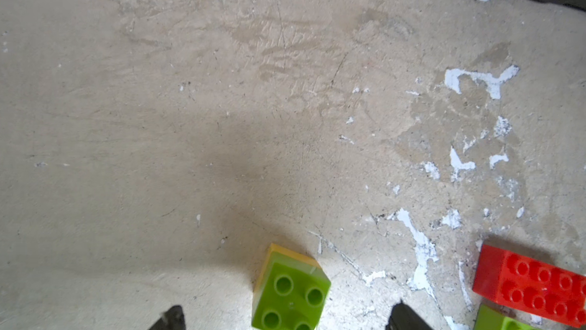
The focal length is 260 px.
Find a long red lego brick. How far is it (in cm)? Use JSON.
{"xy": [522, 283], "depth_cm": 16.2}
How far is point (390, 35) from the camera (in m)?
0.180
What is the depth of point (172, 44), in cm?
16.2
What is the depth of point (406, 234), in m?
0.175
